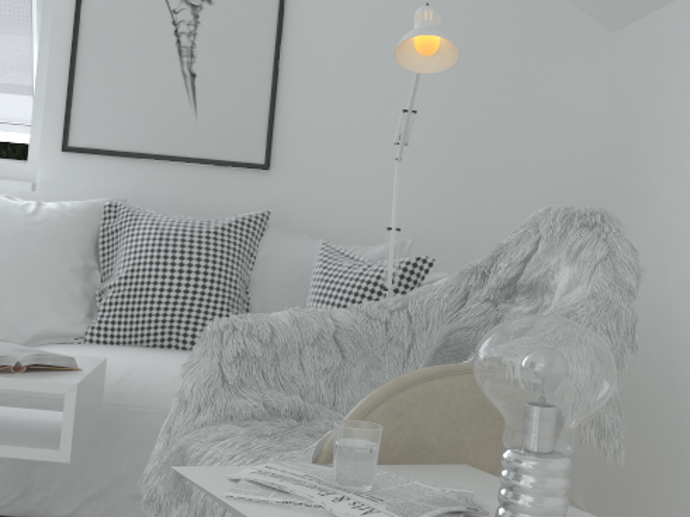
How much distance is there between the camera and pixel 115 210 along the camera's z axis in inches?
154

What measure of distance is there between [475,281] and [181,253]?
1.33 m

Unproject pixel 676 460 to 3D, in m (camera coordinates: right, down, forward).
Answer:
(0.87, 0.53, 3.38)

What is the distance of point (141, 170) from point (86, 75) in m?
0.38

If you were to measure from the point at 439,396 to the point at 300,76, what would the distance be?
2.41 metres

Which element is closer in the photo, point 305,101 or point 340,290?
point 340,290

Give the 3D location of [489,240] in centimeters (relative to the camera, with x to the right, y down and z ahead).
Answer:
(50, -6, 435)

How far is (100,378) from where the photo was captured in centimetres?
289

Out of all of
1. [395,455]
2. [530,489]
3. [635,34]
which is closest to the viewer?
[530,489]

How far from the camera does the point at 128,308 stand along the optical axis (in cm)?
368

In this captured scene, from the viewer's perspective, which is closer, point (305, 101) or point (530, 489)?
point (530, 489)

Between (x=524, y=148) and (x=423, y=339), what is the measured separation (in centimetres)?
183

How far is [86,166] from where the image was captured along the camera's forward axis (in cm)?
426

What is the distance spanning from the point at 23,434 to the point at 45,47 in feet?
6.86

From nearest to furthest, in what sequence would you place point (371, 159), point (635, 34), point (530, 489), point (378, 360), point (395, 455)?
point (530, 489), point (395, 455), point (378, 360), point (635, 34), point (371, 159)

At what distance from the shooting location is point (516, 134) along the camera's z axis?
14.3 ft

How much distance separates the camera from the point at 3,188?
4.25 meters

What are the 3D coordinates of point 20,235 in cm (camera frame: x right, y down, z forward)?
(-99, -7, 377)

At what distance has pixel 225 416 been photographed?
2.50 m

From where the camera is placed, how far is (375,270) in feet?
11.4

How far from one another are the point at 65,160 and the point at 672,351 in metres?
2.10

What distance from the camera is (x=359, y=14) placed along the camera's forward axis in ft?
14.1

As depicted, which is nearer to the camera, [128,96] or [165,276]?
[165,276]
